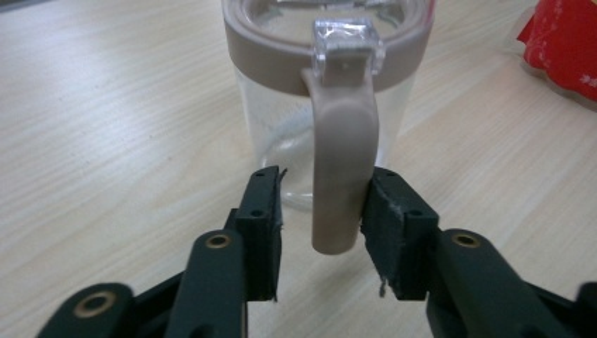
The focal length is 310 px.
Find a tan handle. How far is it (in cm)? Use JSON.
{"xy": [345, 107], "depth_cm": 7.8}
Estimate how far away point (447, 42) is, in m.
0.27
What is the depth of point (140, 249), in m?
0.15
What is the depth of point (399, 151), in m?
0.19
